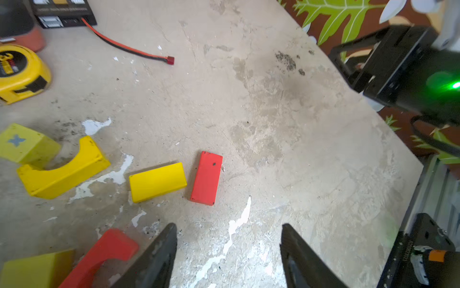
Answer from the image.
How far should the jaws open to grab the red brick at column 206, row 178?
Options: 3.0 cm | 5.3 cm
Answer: 3.0 cm
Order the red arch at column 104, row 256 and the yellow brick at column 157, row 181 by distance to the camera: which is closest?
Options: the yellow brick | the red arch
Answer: the red arch
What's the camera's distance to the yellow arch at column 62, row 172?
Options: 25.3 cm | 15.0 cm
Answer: 15.0 cm
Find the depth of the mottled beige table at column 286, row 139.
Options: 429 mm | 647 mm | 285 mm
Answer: 285 mm
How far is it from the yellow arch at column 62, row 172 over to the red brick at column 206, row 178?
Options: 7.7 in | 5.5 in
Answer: 5.5 in
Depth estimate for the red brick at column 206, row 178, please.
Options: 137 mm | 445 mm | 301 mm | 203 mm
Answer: 203 mm
